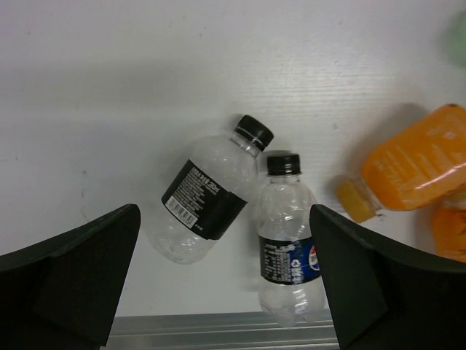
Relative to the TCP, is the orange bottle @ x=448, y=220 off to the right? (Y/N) Y
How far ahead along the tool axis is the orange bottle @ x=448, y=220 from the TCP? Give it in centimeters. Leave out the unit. 5.3
